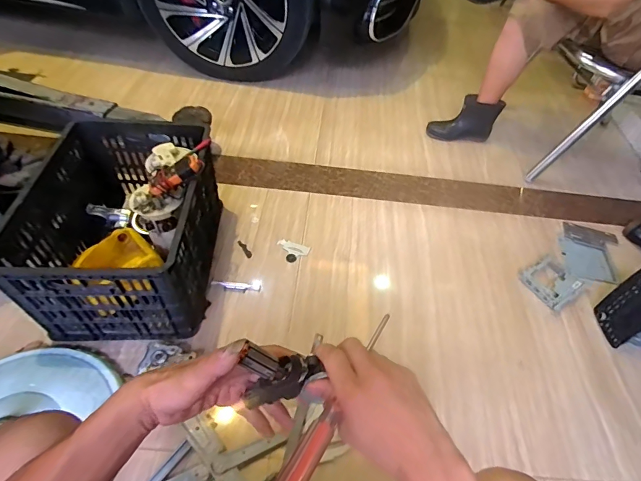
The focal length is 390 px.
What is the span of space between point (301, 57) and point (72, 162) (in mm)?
1172

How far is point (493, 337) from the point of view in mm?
978

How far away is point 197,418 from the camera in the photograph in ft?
2.641

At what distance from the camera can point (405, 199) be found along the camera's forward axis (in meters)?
1.333

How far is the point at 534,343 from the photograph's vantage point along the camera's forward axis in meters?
0.979

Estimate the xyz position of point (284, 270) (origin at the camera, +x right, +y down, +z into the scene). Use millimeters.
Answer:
(-98, 84, 1093)

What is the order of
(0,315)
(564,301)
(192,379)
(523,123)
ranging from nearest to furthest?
1. (192,379)
2. (0,315)
3. (564,301)
4. (523,123)

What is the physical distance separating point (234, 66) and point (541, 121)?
143.5cm

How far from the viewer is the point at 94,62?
1.786 meters

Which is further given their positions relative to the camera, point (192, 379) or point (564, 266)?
point (564, 266)

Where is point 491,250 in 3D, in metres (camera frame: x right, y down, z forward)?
(0.514, 0.031, 1.131)

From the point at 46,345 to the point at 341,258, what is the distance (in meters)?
0.725

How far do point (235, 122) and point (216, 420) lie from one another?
1128mm

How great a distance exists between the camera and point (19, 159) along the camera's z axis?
1.034 m

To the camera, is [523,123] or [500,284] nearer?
[500,284]

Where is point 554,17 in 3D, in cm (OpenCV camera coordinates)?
(74.0, -70.3, 117.9)

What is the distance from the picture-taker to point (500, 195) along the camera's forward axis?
1.356 metres

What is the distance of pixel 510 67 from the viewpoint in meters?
1.323

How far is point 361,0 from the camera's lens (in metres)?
1.718

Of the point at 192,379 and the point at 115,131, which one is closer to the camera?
the point at 192,379

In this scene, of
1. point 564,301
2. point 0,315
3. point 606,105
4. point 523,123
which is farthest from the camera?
point 523,123

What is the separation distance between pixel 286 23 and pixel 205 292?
115.0cm

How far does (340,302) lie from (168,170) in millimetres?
528
